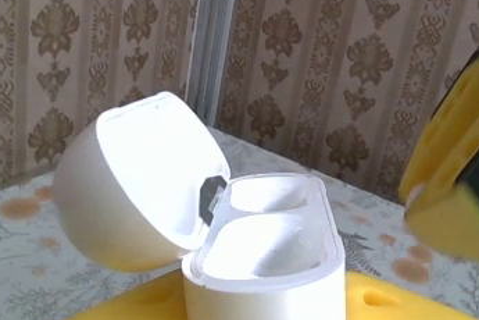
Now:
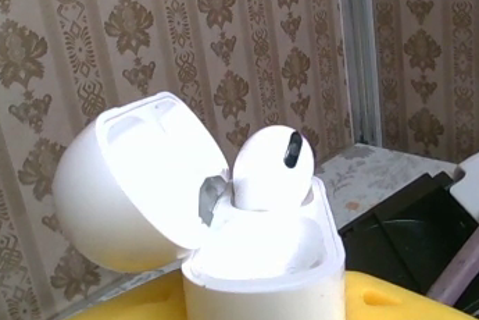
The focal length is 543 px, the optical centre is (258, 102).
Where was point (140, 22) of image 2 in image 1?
out of view
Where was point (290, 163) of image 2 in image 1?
moved
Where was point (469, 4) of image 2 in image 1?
out of view
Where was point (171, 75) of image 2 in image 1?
out of view
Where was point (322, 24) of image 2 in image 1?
out of view
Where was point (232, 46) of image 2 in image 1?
out of view
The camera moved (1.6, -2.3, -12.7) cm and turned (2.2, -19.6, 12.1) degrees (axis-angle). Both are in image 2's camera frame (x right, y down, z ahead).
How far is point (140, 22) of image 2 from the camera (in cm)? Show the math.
Match in image 1: out of view, so can't triangulate
Estimated depth ≈ 67.8 cm
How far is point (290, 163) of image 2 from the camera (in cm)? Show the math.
Match in image 1: it moved, so can't triangulate
Estimated depth ≈ 8.5 cm
